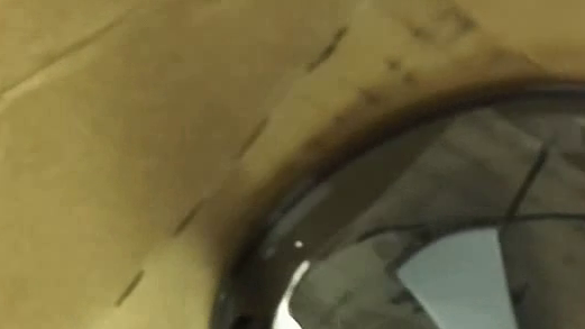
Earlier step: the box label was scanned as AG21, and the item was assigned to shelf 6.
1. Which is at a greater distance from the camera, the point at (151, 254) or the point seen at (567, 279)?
The point seen at (567, 279)
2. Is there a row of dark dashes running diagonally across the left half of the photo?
Yes, a row of dark dashes runs diagonally there.
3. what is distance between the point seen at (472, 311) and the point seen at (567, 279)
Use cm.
About 2.1 cm
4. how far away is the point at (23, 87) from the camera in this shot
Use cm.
About 15.7 cm
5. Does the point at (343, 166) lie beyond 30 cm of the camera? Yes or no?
No
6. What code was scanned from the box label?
The box label was scanned as AG21.
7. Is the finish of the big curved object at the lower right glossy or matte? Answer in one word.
Glossy
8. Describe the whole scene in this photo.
A blurry close-up shows a tan surface marked with a diagonal row of dark dashes. A dark, shiny object with a curved edge fills the lower right, with pale patches and dark lines showing in it.
